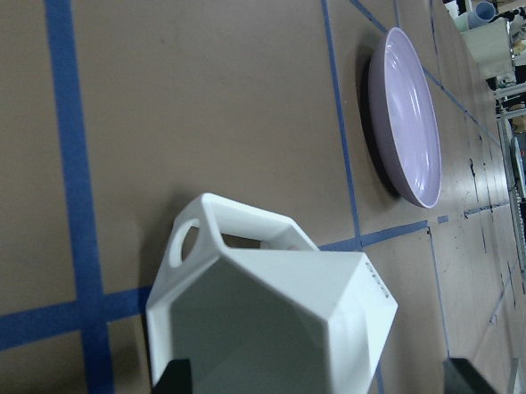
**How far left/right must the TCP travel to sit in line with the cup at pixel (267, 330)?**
Left by 0.7 inches.

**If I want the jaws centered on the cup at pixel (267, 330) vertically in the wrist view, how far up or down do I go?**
Up by 0.9 inches.

